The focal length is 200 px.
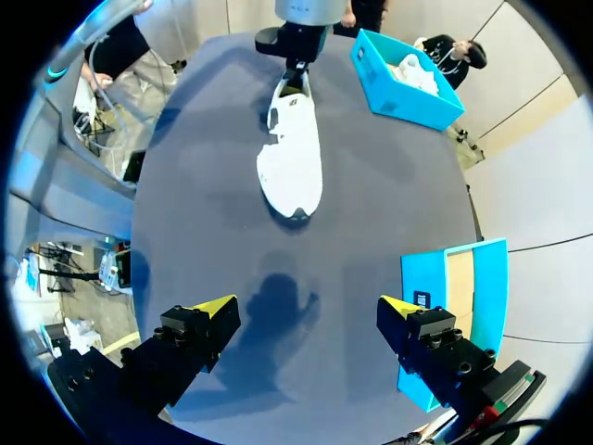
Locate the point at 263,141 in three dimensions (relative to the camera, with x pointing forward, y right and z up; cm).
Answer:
(41.4, -10.5, 20.2)

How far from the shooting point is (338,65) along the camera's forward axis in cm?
51.1

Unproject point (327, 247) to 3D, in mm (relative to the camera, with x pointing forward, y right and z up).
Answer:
(391, 38, -38)

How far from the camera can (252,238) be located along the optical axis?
37.3cm

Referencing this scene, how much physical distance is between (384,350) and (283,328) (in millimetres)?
244

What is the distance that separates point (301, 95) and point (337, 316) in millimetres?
435

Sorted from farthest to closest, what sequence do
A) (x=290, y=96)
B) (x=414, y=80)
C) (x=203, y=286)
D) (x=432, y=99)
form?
(x=414, y=80) > (x=432, y=99) > (x=203, y=286) > (x=290, y=96)

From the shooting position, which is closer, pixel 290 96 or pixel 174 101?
pixel 290 96

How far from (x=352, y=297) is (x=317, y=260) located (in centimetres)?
10.8

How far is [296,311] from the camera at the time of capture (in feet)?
1.180

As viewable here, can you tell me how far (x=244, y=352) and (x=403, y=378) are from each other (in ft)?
1.276

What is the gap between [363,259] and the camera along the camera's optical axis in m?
0.397

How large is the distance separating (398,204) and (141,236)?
0.623m

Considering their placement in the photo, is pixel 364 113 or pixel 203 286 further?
pixel 364 113

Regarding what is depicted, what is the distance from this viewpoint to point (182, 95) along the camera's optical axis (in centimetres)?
41.3

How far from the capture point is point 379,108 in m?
0.454

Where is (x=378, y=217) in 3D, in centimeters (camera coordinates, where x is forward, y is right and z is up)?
(41.8, 15.6, 2.4)

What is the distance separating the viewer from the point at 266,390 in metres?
0.314

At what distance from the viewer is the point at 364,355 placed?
0.358 metres

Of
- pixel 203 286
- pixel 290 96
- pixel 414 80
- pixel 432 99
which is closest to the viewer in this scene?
pixel 290 96

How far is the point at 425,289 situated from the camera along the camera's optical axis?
0.317m

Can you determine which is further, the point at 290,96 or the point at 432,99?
the point at 432,99

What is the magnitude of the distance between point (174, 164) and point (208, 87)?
0.941ft
